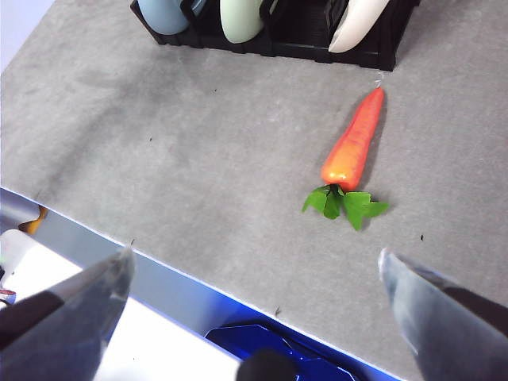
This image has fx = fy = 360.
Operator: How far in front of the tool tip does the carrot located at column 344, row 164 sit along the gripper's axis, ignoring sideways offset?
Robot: Approx. 24.5cm.
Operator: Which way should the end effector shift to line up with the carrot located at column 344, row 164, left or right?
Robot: Right.
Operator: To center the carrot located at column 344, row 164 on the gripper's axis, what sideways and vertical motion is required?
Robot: 9.0cm right, 4.0cm down.
